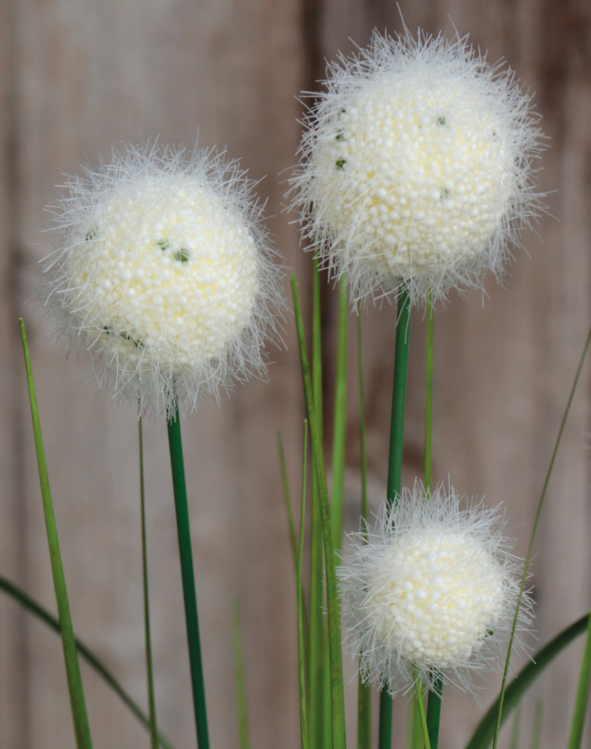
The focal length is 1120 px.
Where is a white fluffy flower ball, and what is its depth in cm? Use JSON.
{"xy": [417, 168], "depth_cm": 24.5}
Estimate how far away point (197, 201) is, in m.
0.262
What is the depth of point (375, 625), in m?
0.260
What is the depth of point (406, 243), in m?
0.251
